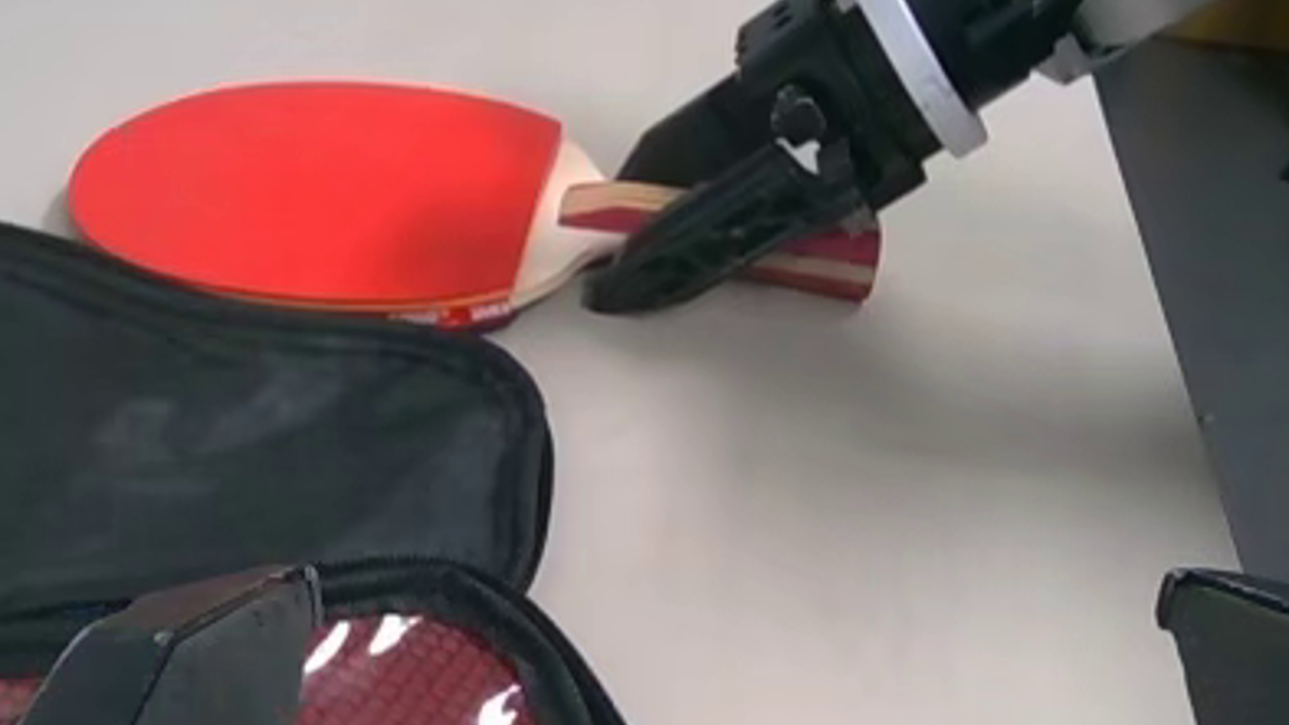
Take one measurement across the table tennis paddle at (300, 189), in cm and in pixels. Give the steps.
Real size: about 18.4 cm
Edges: (79, 163), (633, 229)
Apparent size = sqrt((633 - 79)^2 + (229 - 163)^2) = 558 px
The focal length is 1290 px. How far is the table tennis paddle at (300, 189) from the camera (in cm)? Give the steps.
Depth = focal length * real size / apparent size = 1290 * 18.4 / 558 = 42.5 cm
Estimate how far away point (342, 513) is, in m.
0.296
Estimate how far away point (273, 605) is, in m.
0.096
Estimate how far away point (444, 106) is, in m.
0.476
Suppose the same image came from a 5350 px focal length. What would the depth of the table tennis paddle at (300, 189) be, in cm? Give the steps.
Depth = focal length * real size / apparent size = 5350 * 18.4 / 558 = 176.4 cm
